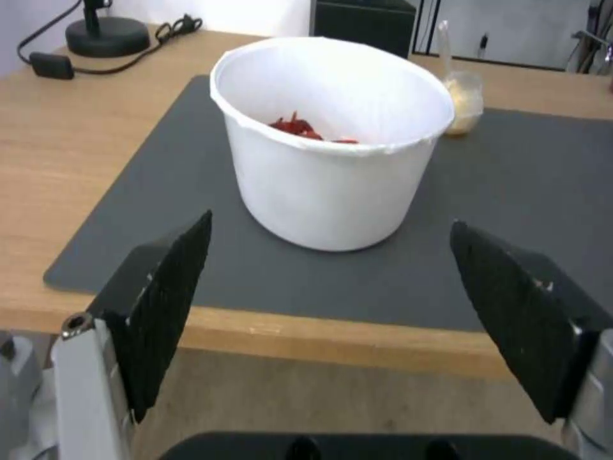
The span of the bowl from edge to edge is 19.5 centimetres.
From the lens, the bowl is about 22.5 centimetres away.
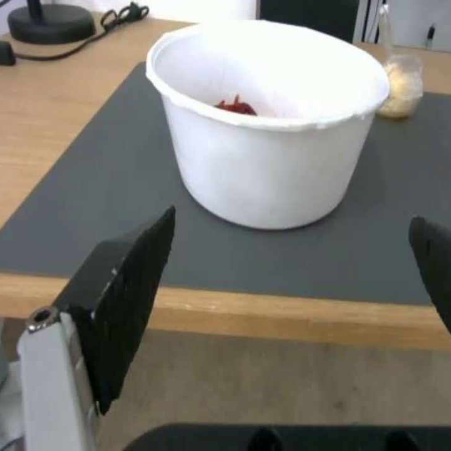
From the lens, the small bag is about 44.0 centimetres away.
